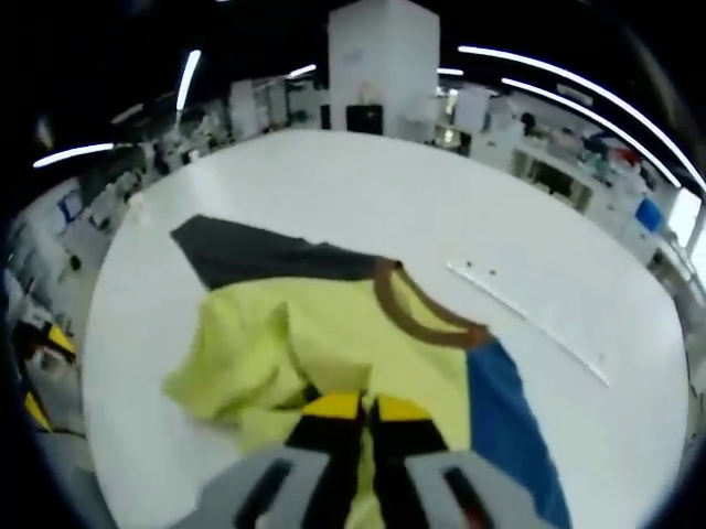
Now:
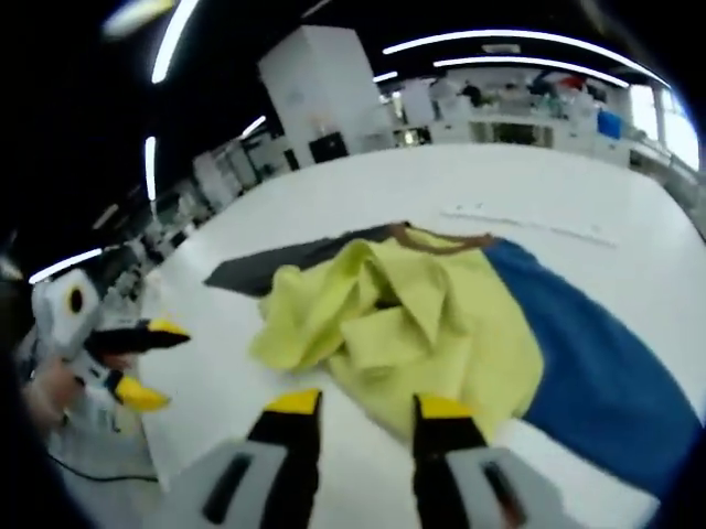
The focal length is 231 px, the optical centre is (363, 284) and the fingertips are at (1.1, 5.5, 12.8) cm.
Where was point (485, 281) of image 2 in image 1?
[456, 399]
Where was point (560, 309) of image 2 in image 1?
[514, 463]
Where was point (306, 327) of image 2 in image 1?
[226, 380]
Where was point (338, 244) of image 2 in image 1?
[308, 258]
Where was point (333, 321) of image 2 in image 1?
[251, 393]
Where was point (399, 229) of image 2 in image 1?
[386, 271]
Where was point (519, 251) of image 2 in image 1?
[507, 369]
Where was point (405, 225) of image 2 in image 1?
[395, 266]
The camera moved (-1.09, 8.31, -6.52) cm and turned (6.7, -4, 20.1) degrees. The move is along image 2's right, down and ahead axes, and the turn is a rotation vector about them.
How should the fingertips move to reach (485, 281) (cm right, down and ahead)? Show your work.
Same point in image 1: (456, 399)
Lens distortion: too large to triangulate
Depth by eye: about 20.9 cm
Right of the camera: about 12.3 cm
Down from the camera: about -0.3 cm
From the fingertips = (right, down, depth) - fingertips = (12.3, -0.3, 20.9) - (1.1, 5.5, 12.8) = (11.2, -5.8, 8.1) cm
Between the fingers? no
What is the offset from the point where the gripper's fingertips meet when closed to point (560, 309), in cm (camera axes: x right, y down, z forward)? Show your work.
Same point in image 1: (514, 463)
Lens distortion: too large to triangulate
Depth by eye: about 15.4 cm
Right of the camera: about 18.1 cm
Down from the camera: about 2.3 cm
From the fingertips = (right, down, depth) - fingertips = (18.1, 2.3, 15.4) - (1.1, 5.5, 12.8) = (17.0, -3.2, 2.6) cm
Between the fingers? no
